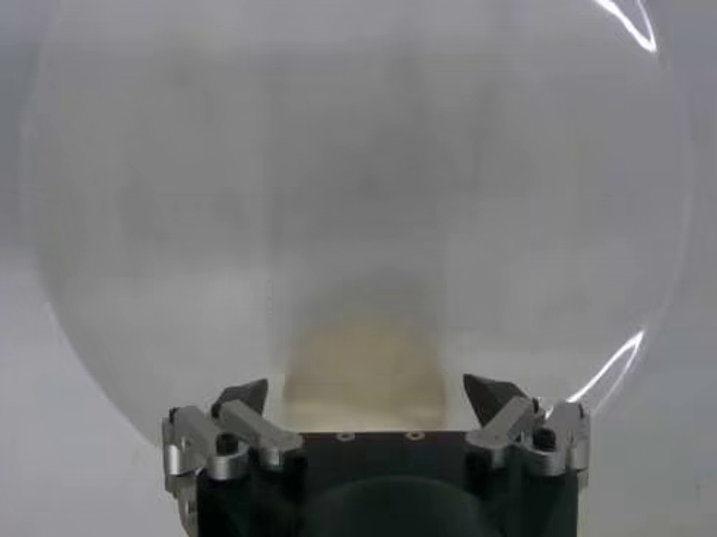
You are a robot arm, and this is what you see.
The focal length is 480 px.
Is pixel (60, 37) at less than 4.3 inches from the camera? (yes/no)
No
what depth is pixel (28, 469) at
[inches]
9.2 inches
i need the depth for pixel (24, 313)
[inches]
9.1 inches
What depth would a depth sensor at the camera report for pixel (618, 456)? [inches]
10.9 inches
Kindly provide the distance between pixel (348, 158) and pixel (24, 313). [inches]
6.9 inches
